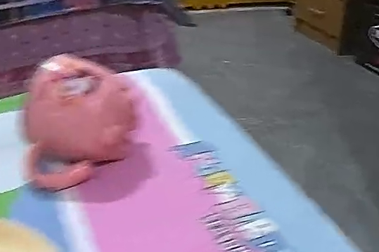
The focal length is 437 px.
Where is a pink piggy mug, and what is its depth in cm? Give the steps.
Location: (81, 120)
Endpoints: (80, 58), (80, 184)
Size in the image = 184 - 58 = 126 px
Actual size: about 9.5 cm
Depth = focal length * actual size / size in the image = 437 * 9.5 / 126 = 32.9 cm
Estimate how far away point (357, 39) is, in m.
1.782
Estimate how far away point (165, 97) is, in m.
0.417
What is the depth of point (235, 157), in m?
0.341
